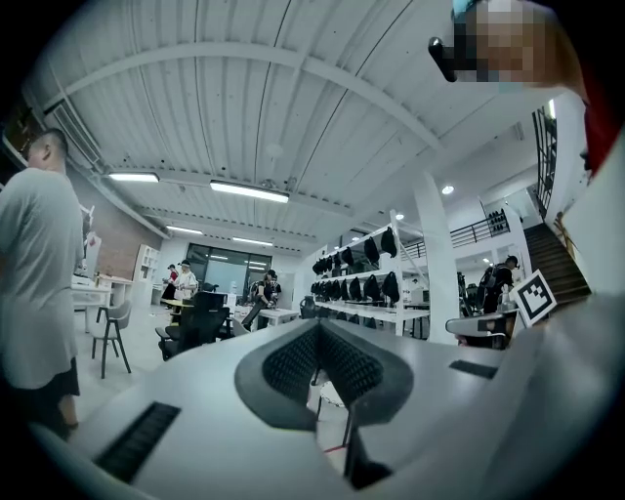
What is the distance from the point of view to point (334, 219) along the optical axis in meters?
3.430

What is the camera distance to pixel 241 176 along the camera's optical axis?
2.130 m

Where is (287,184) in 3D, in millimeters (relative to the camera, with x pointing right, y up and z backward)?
(-449, 1068, -2329)

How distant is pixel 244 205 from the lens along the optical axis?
2.988m

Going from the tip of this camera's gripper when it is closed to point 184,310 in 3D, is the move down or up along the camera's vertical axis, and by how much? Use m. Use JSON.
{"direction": "down", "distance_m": 0.440}

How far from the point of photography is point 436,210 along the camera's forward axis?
130.2 cm

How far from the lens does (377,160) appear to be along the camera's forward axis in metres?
1.732

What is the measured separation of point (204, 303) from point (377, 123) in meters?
2.458

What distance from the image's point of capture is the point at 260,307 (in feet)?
7.173

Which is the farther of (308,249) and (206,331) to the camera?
(308,249)

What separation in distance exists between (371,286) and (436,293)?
696 mm

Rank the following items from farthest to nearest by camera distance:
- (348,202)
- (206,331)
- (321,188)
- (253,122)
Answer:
(348,202), (321,188), (253,122), (206,331)

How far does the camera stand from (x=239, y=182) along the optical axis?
2.229m

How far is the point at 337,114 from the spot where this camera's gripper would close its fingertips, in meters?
1.833

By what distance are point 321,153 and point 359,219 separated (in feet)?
5.072

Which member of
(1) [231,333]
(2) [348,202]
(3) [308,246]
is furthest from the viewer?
(3) [308,246]

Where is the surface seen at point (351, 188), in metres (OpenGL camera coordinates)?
(0.621, 0.999, -2.357)

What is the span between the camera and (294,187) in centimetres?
241.3

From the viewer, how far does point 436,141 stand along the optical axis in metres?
1.074

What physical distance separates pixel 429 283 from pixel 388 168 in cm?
161.4

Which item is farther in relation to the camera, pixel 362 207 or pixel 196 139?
pixel 362 207

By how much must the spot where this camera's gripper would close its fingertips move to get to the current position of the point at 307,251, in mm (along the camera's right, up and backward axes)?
(-275, -84, -5241)

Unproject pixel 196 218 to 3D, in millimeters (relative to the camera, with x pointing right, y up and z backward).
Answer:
(-3289, 825, -3434)

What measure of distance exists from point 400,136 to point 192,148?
8.968 ft

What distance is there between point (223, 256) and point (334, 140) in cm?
473.8

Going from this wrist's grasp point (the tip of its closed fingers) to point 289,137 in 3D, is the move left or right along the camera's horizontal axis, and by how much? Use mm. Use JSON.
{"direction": "left", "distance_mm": 306}
